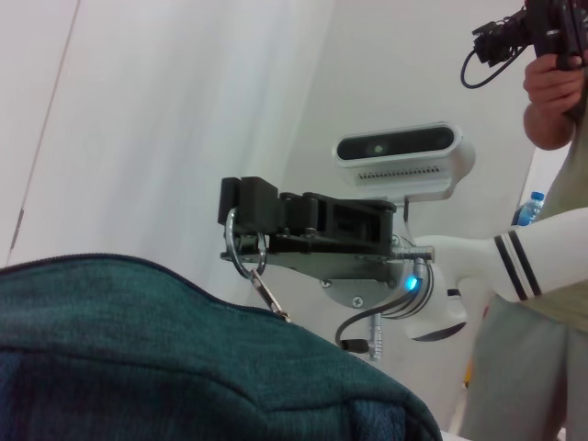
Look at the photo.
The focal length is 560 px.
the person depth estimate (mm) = 770
